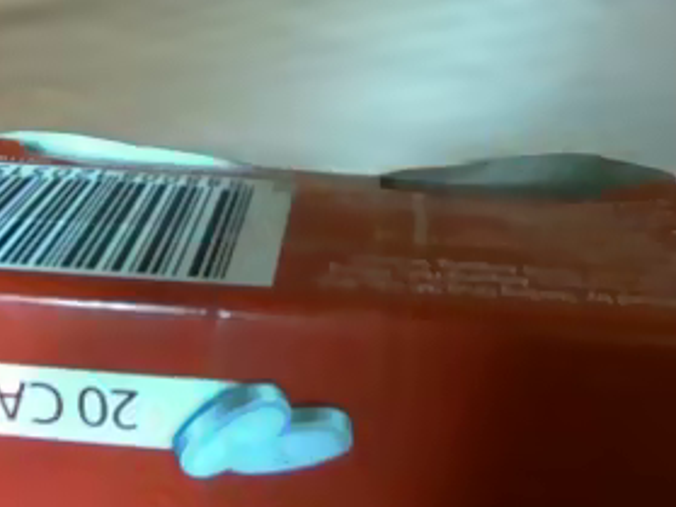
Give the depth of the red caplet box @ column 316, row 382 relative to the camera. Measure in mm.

51 mm

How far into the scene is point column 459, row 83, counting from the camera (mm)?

292 mm

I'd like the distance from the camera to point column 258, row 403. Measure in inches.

2.0 in

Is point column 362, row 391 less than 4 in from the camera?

yes

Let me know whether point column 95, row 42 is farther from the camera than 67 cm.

no

